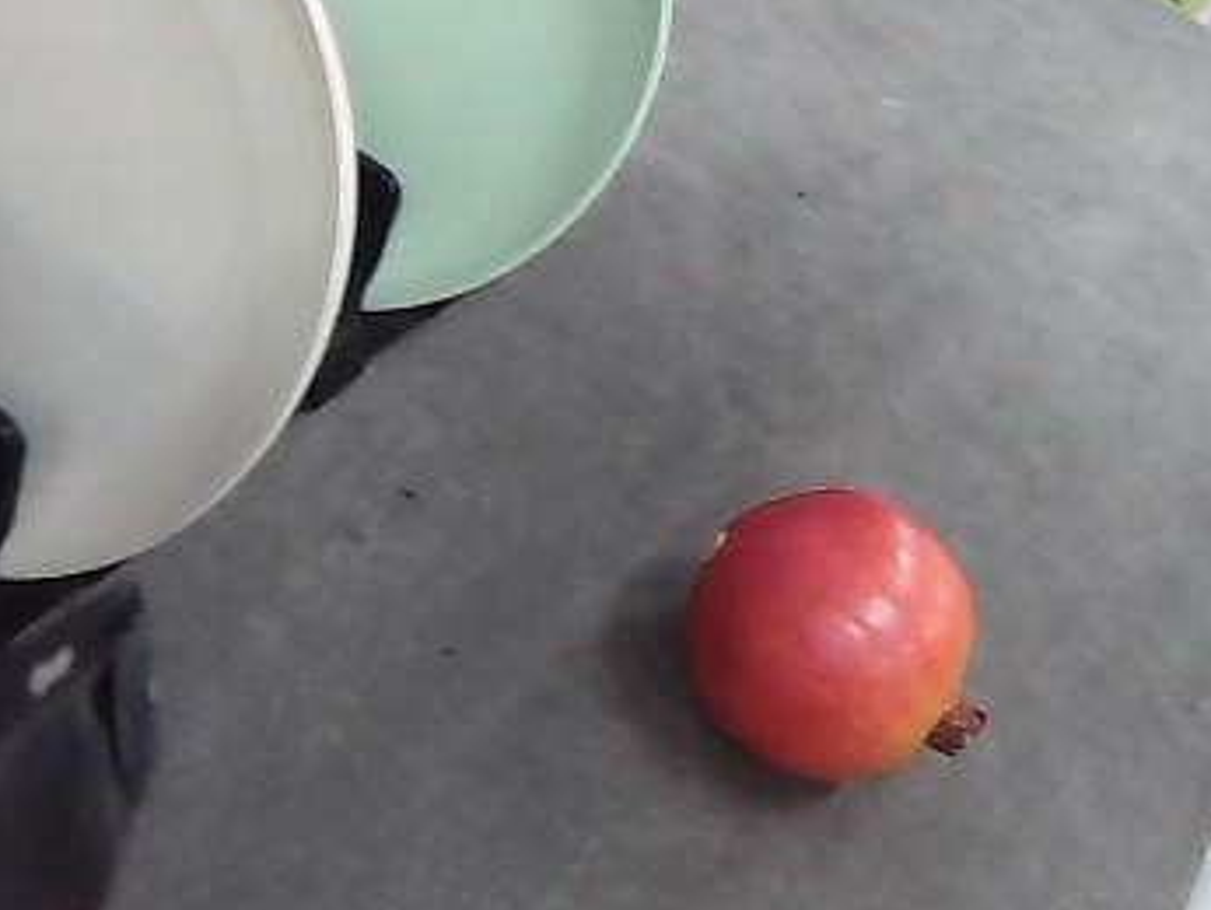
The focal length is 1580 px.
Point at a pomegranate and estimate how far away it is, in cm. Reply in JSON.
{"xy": [834, 614], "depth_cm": 43.1}
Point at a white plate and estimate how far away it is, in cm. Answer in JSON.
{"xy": [1, 47], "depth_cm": 42.1}
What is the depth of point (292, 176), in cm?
39.5
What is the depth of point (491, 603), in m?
0.475
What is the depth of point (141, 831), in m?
0.390
